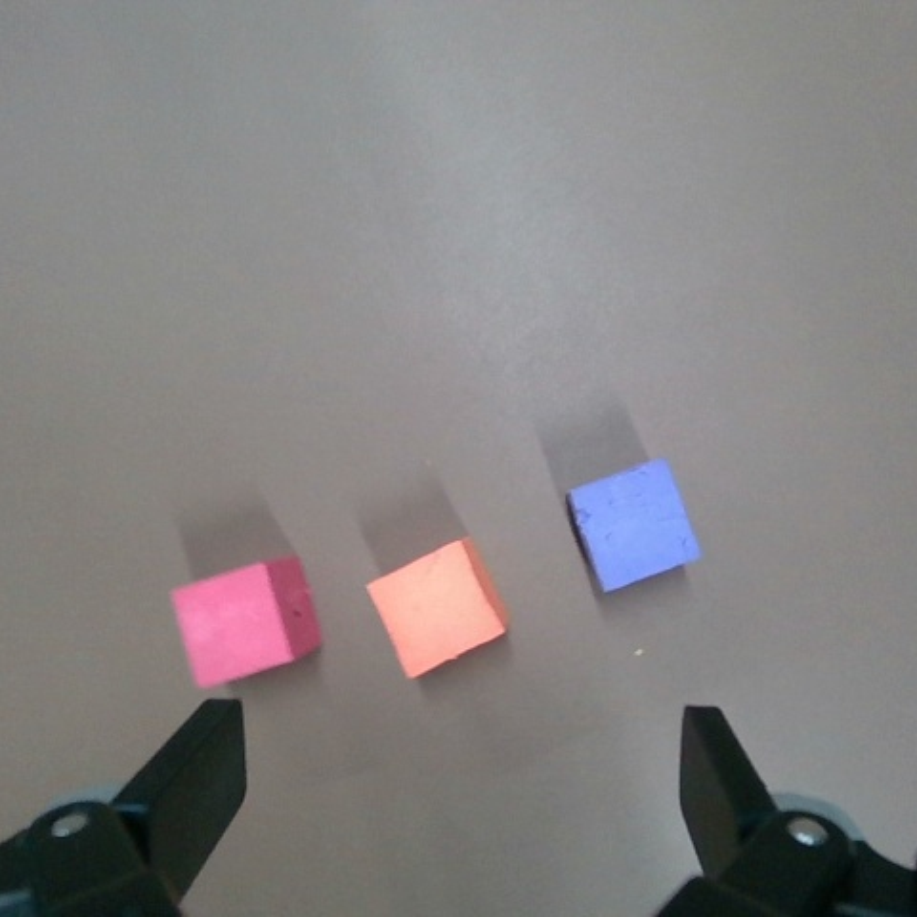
Prompt: My fingers need to get to the purple cube at (633, 524). Left or right, up or down, forward or back, by how much each?
Response: From the current fingertip position, the purple cube at (633, 524) is reached by moving 0.080 m right, 0.006 m up and 0.264 m forward.

Prompt: Q: how far are the fingertips from the pinkish-red cube at (247, 621)?
Response: From the end effector fingertips to the pinkish-red cube at (247, 621) it is 0.304 m.

Prompt: Quick sanity check: is the orange block at (436, 604) closer than 0.21 m to the end effector tips?
Response: no

